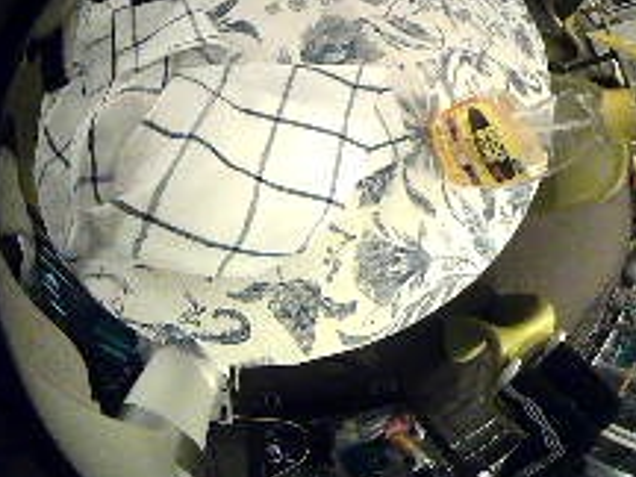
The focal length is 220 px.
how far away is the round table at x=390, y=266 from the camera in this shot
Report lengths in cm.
22.6 cm.

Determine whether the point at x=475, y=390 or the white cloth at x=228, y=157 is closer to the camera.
The white cloth at x=228, y=157.

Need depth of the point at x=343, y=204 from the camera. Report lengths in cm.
19.1 cm.

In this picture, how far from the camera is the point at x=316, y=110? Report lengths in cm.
17.4 cm.

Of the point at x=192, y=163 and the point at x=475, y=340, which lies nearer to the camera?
The point at x=192, y=163.

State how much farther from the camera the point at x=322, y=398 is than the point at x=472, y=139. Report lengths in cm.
110.3 cm.

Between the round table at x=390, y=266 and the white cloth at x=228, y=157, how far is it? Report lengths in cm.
18.0 cm.

